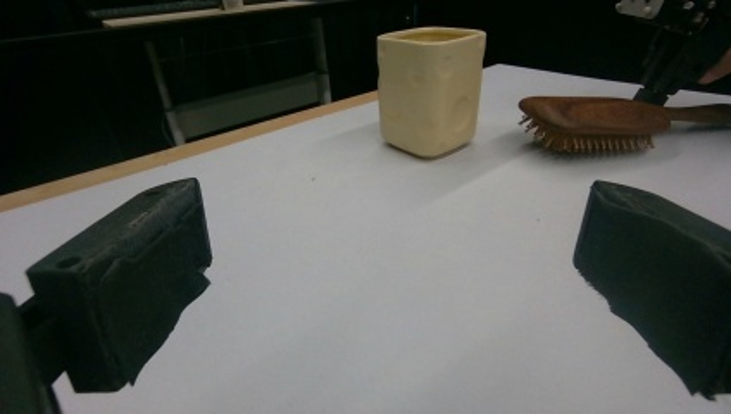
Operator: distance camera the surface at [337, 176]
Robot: About 35.9 centimeters
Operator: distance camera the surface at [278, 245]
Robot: About 27.0 centimeters
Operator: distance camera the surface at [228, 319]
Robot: About 21.2 centimeters
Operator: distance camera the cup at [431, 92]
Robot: About 33.2 centimeters
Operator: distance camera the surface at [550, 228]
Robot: About 27.2 centimeters
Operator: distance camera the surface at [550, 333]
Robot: About 19.5 centimeters
